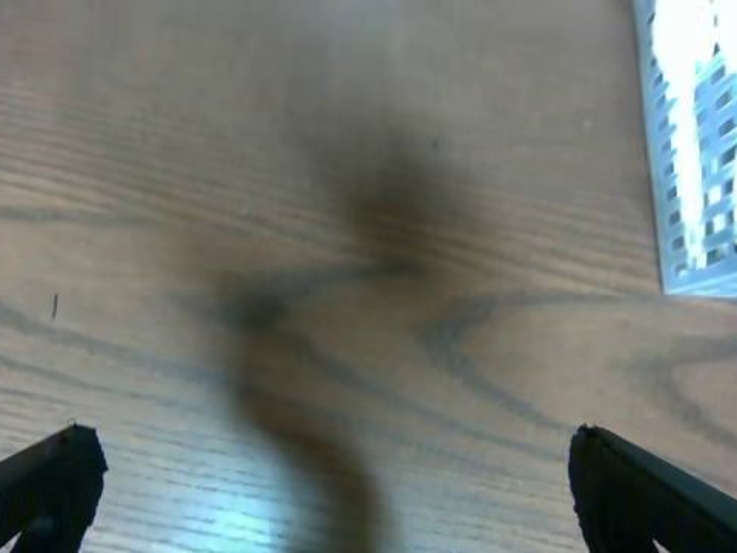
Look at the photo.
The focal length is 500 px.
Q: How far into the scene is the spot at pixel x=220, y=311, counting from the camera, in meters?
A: 0.240
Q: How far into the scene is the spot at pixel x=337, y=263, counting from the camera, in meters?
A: 0.252
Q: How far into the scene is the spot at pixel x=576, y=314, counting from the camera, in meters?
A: 0.259
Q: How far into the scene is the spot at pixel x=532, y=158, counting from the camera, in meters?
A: 0.278
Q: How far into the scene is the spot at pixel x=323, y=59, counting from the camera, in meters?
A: 0.281
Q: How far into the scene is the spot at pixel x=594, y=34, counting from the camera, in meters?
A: 0.303
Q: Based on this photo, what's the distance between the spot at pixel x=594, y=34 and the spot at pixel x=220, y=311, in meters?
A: 0.268
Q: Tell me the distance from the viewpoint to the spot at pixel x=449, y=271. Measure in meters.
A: 0.257
